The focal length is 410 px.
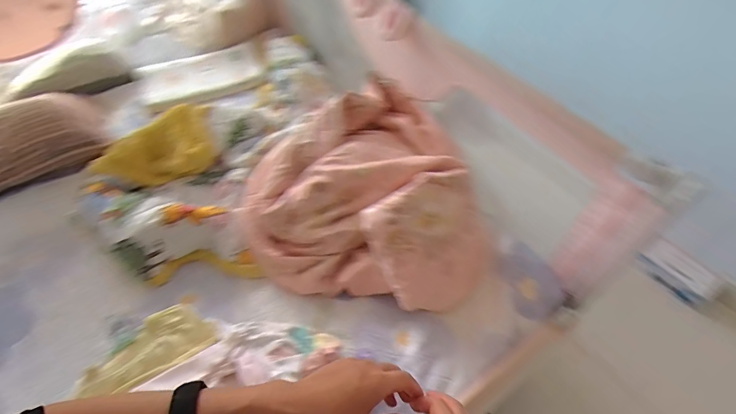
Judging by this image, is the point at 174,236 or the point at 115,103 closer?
the point at 174,236

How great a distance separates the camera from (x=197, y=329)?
0.969 metres

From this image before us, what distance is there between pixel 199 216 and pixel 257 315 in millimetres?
315

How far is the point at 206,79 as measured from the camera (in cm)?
165.4

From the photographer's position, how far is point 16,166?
1446 millimetres

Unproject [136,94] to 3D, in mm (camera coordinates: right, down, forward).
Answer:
(-911, -440, 1595)

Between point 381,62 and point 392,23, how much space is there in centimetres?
11.6

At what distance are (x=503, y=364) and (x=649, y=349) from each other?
0.846 metres

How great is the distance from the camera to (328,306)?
105.1 cm

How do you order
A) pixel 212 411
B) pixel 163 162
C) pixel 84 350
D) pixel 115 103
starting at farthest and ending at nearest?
pixel 115 103, pixel 163 162, pixel 84 350, pixel 212 411

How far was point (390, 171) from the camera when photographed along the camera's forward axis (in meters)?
1.037

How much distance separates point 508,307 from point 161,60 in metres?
1.700

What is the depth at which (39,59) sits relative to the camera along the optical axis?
1.691 metres

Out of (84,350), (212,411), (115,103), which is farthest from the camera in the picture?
(115,103)

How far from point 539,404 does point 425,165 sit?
1083mm

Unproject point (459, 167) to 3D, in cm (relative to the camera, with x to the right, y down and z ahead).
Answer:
(23.3, -10.1, 103.8)

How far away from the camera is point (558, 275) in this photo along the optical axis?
3.394 feet

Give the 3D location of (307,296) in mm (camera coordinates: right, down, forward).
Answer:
(-160, 235, 1070)

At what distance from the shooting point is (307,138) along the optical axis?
3.766ft

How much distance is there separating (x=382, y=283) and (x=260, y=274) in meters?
0.337

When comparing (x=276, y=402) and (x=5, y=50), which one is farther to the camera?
(x=5, y=50)

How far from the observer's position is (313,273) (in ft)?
3.514

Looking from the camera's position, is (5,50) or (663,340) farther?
(5,50)
